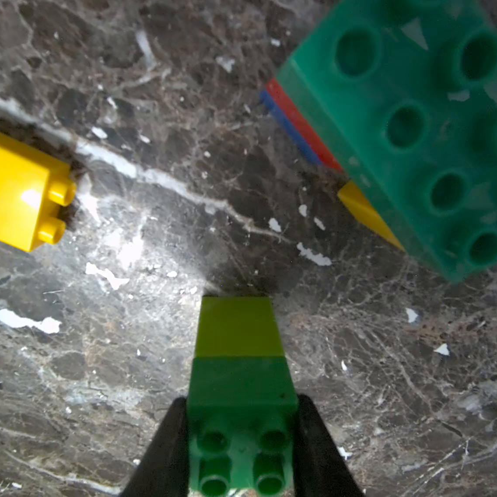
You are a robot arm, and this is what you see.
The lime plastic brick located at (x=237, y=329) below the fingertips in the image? No.
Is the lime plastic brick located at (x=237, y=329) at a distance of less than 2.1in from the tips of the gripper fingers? Yes.
